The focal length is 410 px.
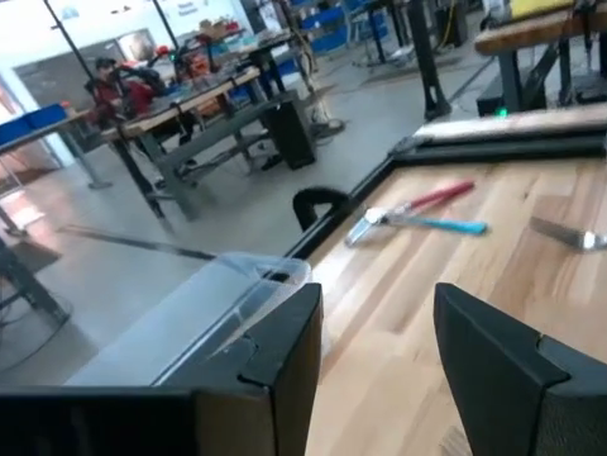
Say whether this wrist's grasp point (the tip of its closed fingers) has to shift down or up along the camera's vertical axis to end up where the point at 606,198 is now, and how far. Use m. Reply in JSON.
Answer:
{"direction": "up", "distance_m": 0.052}

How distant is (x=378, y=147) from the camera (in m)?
3.45

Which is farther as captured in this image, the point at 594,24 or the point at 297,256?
the point at 594,24

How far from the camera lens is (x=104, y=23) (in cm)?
461.8

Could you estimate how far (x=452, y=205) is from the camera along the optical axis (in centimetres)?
51.2

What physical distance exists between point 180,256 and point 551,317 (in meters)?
2.94

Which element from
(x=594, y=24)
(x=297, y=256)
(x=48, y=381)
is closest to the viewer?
(x=297, y=256)

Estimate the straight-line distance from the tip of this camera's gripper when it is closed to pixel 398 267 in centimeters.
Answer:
34.8

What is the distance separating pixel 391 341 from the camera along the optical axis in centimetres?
35.7

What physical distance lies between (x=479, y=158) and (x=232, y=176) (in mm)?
3867

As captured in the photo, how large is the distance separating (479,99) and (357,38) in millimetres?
4911

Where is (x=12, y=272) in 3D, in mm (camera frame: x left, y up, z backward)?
(1776, -276, -2683)

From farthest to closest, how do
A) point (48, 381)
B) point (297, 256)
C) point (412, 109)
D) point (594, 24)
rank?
point (412, 109) → point (48, 381) → point (594, 24) → point (297, 256)

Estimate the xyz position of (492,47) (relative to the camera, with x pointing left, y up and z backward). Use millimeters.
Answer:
(-697, 666, -1444)

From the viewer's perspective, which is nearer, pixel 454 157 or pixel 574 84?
pixel 454 157

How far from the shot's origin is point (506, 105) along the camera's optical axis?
5.122 ft

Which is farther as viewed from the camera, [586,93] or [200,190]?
[200,190]

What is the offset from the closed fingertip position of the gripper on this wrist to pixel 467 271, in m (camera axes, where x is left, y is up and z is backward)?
(-0.142, -0.024, -0.287)

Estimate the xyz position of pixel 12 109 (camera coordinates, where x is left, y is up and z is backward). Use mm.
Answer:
(3381, 1380, -5123)

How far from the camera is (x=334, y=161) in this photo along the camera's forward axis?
3570mm

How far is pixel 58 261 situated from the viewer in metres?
3.95

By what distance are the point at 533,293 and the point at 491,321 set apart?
308mm

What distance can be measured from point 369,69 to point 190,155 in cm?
347.2

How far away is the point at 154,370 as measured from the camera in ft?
1.34

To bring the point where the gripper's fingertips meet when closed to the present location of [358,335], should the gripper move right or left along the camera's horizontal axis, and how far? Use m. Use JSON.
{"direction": "right", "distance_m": 0.031}

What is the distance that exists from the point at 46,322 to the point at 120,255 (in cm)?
76.5

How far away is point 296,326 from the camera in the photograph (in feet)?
0.26
